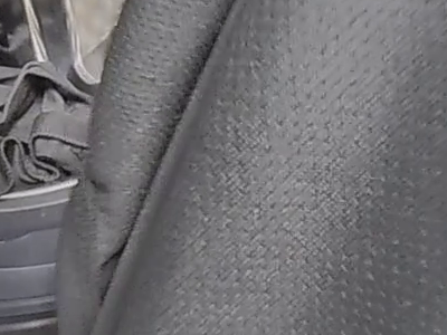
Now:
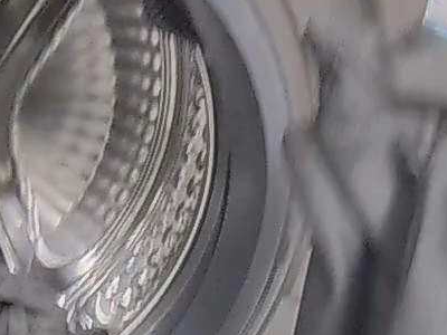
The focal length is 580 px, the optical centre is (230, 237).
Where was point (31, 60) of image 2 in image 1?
out of view
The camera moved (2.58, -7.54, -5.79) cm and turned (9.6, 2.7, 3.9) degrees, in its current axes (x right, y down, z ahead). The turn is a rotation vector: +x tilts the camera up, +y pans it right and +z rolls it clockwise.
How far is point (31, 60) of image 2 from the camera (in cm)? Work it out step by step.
Match in image 1: out of view, so can't triangulate
Depth by eye: about 50.0 cm
